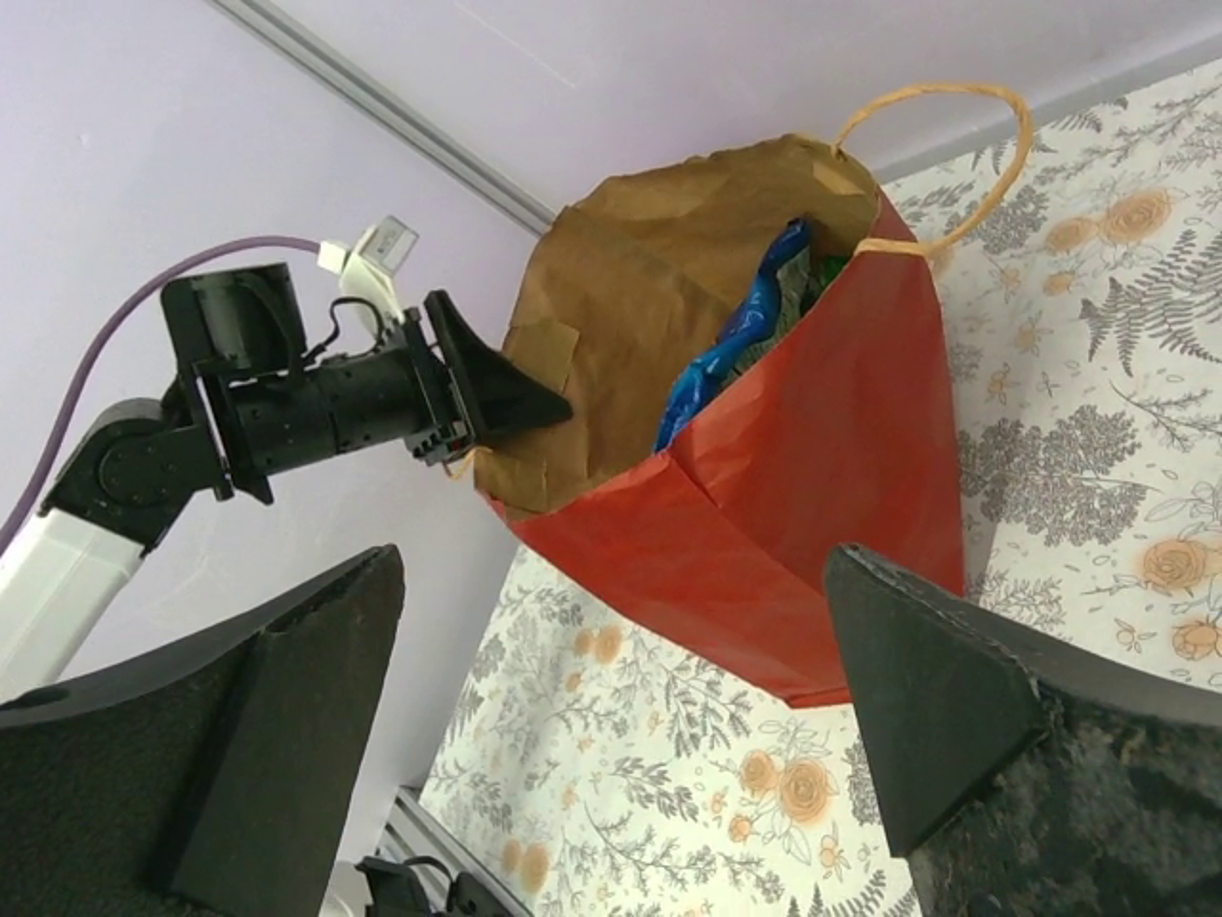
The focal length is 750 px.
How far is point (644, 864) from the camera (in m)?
0.557
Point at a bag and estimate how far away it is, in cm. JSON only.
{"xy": [707, 535], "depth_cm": 34.3}
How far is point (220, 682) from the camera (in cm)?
8.2
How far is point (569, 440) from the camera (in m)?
0.496
